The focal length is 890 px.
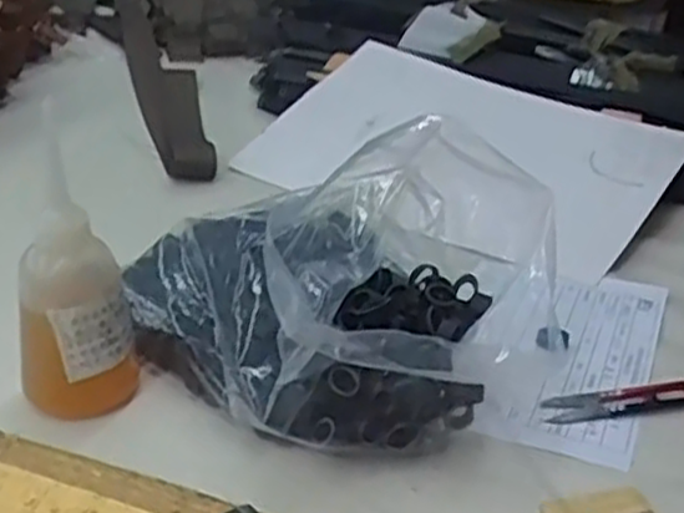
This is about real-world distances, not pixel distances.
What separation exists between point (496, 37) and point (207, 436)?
2.108ft

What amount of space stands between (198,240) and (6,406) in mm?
154

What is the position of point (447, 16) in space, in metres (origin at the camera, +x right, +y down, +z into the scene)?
(0.123, -0.279, 1.034)

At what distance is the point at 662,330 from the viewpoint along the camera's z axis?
0.620 meters

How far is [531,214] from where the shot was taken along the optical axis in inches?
20.44

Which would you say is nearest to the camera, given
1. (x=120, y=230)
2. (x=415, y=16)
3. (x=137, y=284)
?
(x=137, y=284)

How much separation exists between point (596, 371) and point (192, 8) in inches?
34.29

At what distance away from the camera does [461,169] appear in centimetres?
51.1

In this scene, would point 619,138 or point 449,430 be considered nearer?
point 449,430

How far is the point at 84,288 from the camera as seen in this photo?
0.492 meters

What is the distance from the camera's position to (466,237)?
0.549 m

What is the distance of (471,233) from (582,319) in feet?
0.461

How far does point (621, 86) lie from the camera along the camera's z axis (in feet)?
3.092

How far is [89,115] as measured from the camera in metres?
0.978

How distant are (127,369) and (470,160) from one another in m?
0.234

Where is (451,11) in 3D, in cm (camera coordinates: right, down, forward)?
(12.8, -28.6, 104.1)

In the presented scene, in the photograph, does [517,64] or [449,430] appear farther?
[517,64]

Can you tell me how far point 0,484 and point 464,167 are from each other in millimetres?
298

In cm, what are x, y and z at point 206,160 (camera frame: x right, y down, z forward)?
(-12.5, -8.9, 82.3)

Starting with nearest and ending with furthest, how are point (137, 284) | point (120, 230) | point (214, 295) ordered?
1. point (214, 295)
2. point (137, 284)
3. point (120, 230)

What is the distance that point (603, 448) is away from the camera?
50.5 cm

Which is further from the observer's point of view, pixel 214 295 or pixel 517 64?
pixel 517 64

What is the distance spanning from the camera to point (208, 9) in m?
1.228
